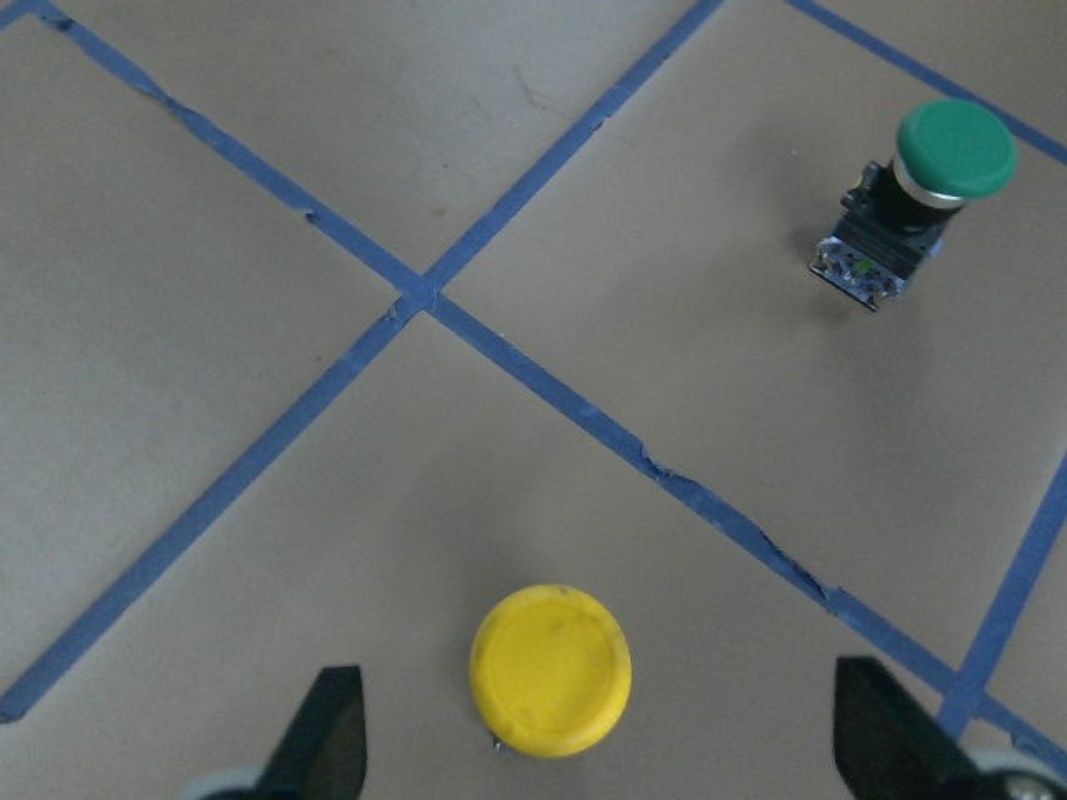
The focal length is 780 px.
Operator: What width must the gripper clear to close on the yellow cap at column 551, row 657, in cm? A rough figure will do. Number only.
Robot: 4
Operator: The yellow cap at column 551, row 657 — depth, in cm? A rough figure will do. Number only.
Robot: 18
